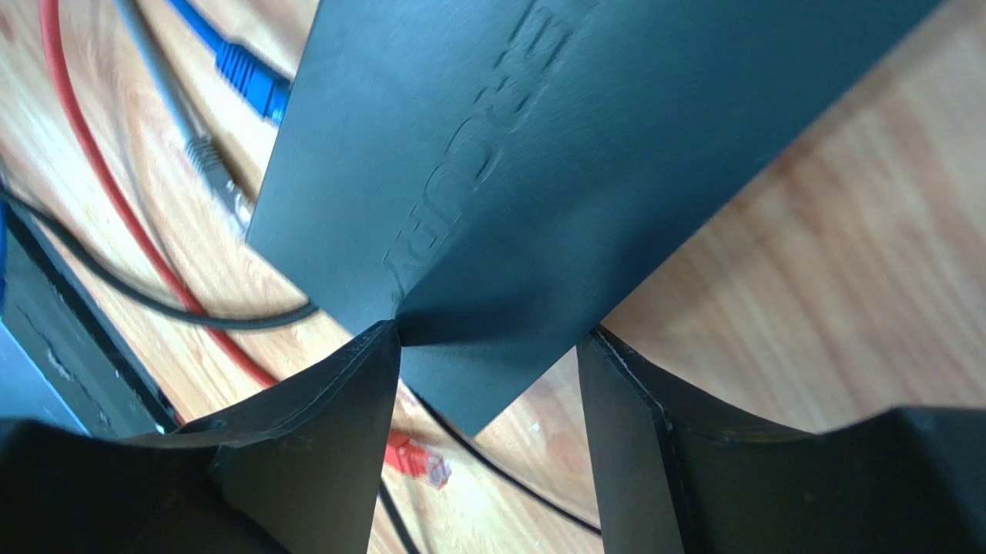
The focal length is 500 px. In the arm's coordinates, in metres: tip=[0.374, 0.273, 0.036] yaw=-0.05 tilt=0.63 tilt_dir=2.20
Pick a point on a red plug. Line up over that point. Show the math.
Red plug: pixel (409, 456)
Going straight down, the gripper lands at: (484, 332)
Offset right in the picture: about -0.043 m
Offset up in the picture: about -0.077 m
Picture right, in the arm's axes = (cos(yaw), sin(yaw)) = (cos(-0.05), sin(-0.05)) = (0.999, -0.050)
Picture up, in the arm's axes = (-sin(yaw), cos(yaw)) = (0.050, 0.999)
Move = offset right * picture right + offset up * picture up = -0.043 * (0.999, -0.050) + (-0.077) * (0.050, 0.999) = (-0.047, -0.075) m
Target = tip + move = (0.374, 0.273) + (-0.047, -0.075) = (0.327, 0.198) m
Distance to move = sqrt((-0.047)^2 + (-0.075)^2) = 0.089 m
Lined up to begin with (within 0.02 m)? 0.089 >= 0.02, so no
